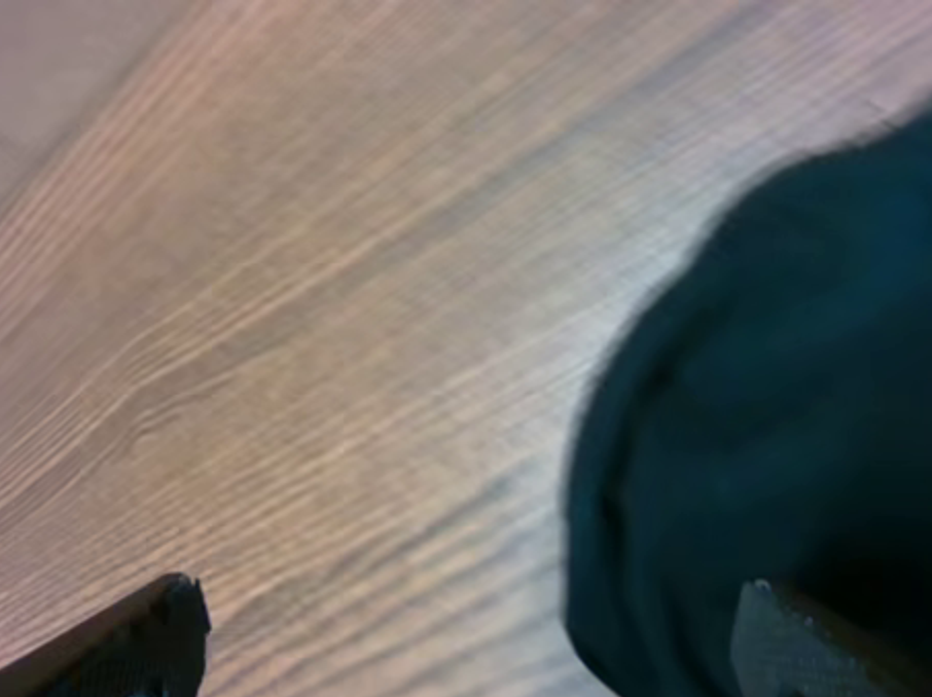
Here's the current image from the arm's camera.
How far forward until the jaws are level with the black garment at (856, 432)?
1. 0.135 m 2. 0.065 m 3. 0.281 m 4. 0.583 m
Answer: 2
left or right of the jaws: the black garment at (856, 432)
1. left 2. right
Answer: 2
